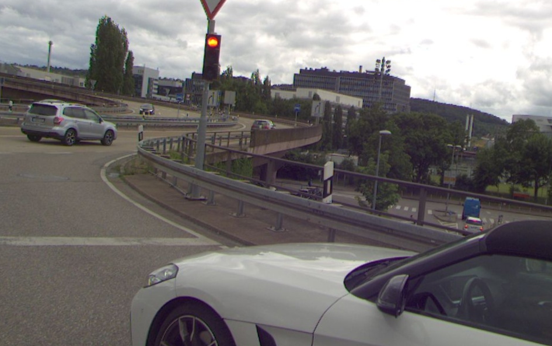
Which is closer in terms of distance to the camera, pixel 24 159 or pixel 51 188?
pixel 51 188

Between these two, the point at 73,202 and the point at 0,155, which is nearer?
the point at 73,202

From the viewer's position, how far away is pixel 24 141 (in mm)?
25411

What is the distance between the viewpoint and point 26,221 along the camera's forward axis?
8.54 m

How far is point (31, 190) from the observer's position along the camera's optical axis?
11654 mm

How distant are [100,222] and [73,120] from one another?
17533 mm

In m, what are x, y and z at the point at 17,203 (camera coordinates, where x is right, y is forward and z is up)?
(-4.04, 9.96, -0.45)

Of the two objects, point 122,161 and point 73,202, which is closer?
point 73,202

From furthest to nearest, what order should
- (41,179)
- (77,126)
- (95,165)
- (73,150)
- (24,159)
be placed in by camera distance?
(77,126) > (73,150) > (95,165) > (24,159) > (41,179)

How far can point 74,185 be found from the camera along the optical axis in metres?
13.2

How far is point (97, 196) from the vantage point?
39.5 ft

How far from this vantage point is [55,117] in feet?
80.2

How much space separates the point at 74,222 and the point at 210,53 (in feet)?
14.6

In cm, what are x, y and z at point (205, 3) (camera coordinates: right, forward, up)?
(-139, 1206, 335)

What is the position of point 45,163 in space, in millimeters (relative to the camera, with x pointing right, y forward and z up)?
(-6390, 17515, 272)

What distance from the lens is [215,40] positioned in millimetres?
11706

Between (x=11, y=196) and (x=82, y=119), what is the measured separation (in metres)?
16.2

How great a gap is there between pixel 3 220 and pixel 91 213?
4.78 feet

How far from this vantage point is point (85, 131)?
26113 mm

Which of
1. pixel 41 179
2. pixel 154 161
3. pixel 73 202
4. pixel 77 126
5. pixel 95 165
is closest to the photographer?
pixel 73 202

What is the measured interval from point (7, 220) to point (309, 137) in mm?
45574

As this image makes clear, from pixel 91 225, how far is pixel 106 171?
902 cm

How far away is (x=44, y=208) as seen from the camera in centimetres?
972
